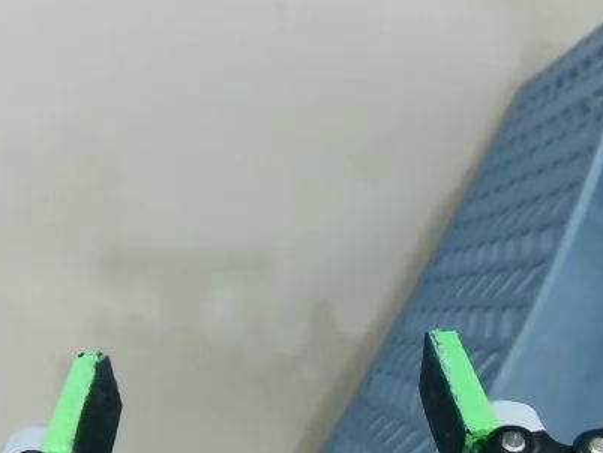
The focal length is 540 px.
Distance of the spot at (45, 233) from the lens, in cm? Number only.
25.1
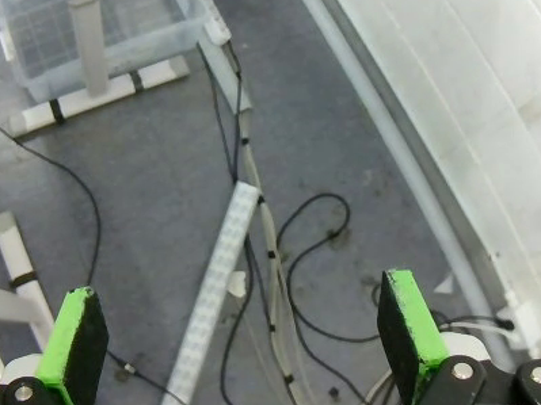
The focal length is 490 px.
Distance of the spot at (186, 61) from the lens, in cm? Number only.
132.5
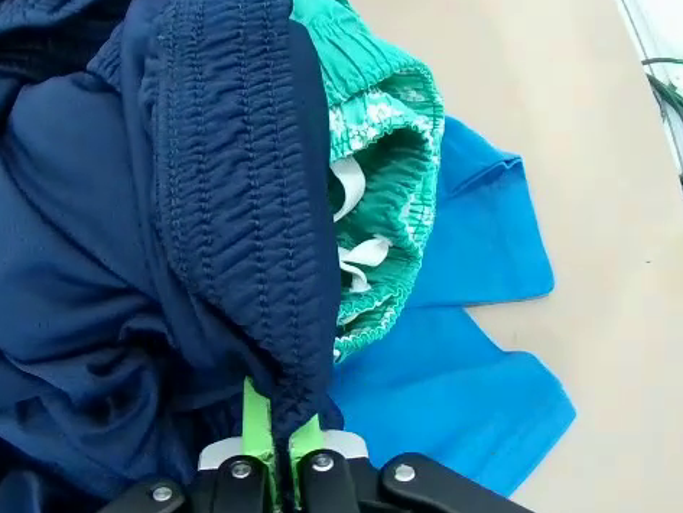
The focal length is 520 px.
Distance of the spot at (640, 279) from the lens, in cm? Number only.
29.9
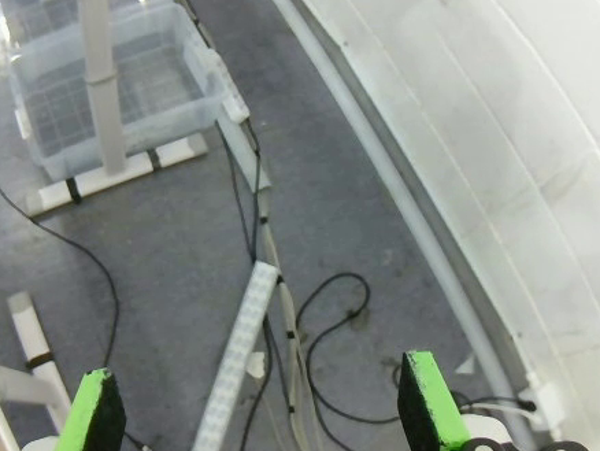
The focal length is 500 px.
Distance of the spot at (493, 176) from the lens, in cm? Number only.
113.8
